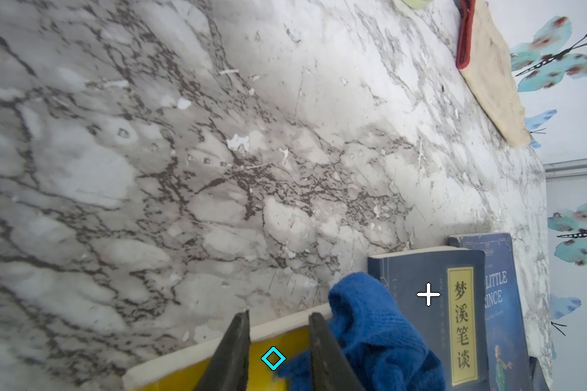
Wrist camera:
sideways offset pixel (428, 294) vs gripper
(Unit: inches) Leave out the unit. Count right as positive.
4.8
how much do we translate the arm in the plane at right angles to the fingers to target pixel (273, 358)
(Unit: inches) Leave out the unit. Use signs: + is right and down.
0.0, 0.5
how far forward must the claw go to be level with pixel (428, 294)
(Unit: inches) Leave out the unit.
2.5
